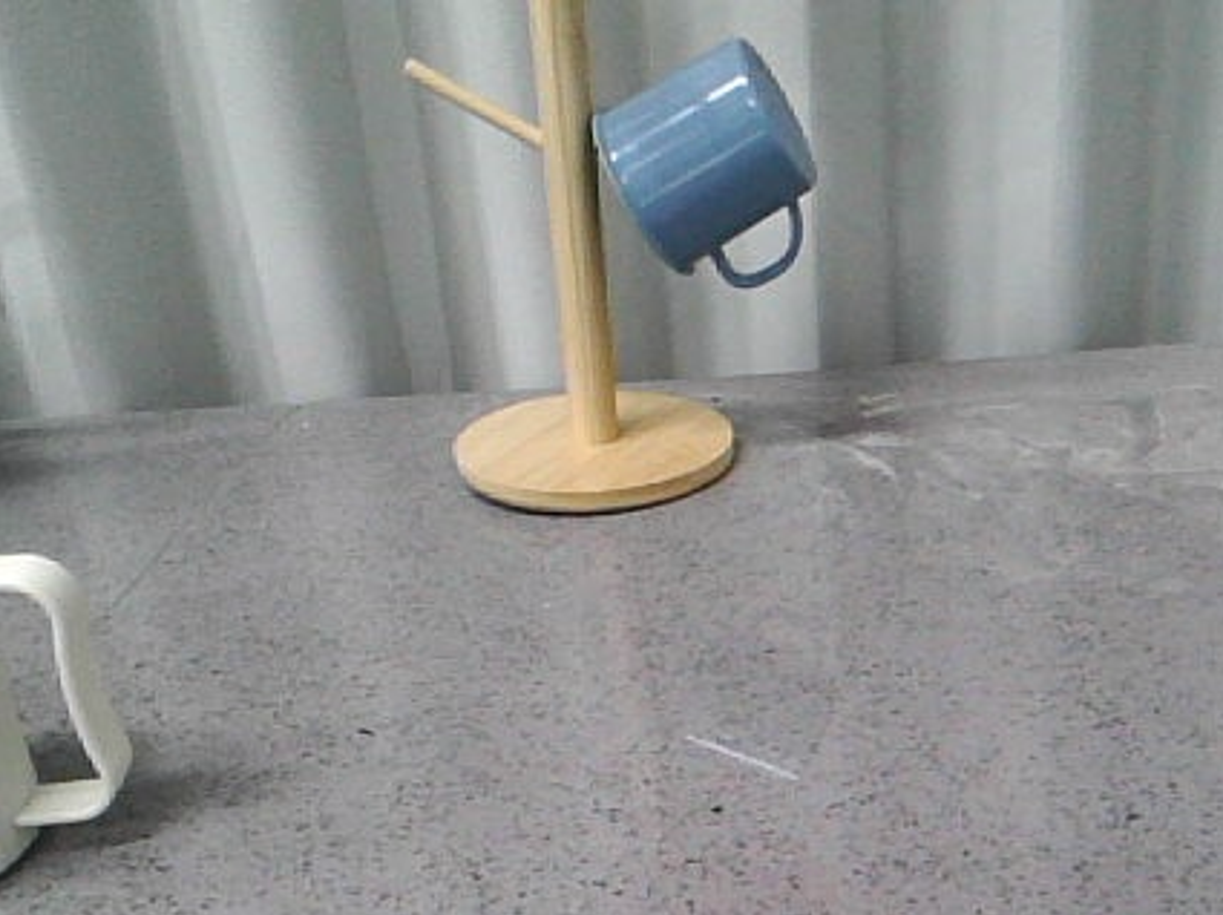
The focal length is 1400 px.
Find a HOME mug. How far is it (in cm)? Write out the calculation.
Location: (706, 156)
Edge pixels: (639, 223), (801, 129)
Apparent size = sqrt((801 - 639)^2 + (223 - 129)^2) = 187 px
True size ≈ 7.8 cm
Distance = focal length * true size / apparent size = 1400 * 7.8 / 187 = 58.4 cm
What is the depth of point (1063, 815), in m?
0.38
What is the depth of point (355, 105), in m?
0.72
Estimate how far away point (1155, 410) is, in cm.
67.0
